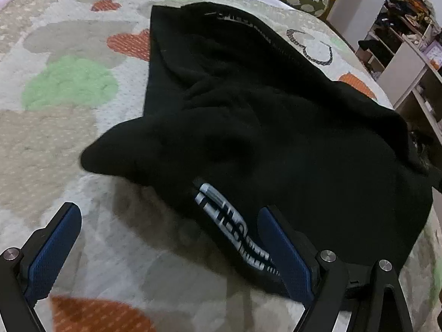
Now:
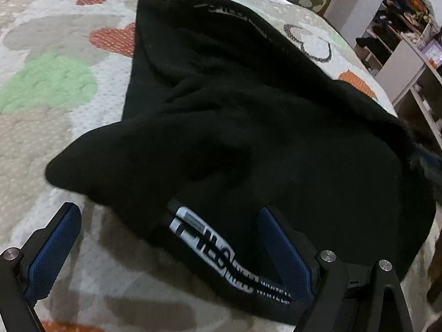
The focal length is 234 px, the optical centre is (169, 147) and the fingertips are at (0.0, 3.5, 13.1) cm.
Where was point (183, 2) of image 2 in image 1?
[193, 10]
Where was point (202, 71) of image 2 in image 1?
[212, 74]
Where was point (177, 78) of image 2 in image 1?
[191, 81]
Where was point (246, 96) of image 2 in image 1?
[253, 95]
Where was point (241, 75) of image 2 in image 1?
[246, 78]
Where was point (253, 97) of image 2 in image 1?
[258, 98]
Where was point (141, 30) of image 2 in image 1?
[156, 36]
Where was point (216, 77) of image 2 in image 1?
[226, 79]
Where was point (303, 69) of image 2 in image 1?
[304, 72]
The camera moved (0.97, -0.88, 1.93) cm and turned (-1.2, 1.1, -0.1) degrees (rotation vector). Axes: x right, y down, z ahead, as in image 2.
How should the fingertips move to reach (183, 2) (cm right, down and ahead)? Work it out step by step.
In image 1: (193, 10)
Lens distortion: too large to triangulate
Estimated depth ≈ 21.3 cm
Right of the camera ≈ 1.5 cm
Down from the camera ≈ -15.2 cm
From the fingertips = (right, down, depth) − fingertips = (1.5, -15.2, 21.3) − (0.0, 3.5, 13.1) = (1.5, -18.7, 8.2) cm
Between the fingers? no
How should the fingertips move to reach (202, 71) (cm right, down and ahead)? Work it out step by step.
In image 1: (212, 74)
Lens distortion: small
Corrected for the turn = (212, 74) rotated by (1.2, -1.1, 0.1) degrees = (208, 69)
Parallax in x = 208 − 202 = 6 px, too small to triangulate
Estimated depth ≈ 19.3 cm
Right of the camera ≈ 2.8 cm
Down from the camera ≈ -6.5 cm
From the fingertips = (right, down, depth) − fingertips = (2.8, -6.5, 19.3) − (0.0, 3.5, 13.1) = (2.8, -10.0, 6.2) cm
Between the fingers? no
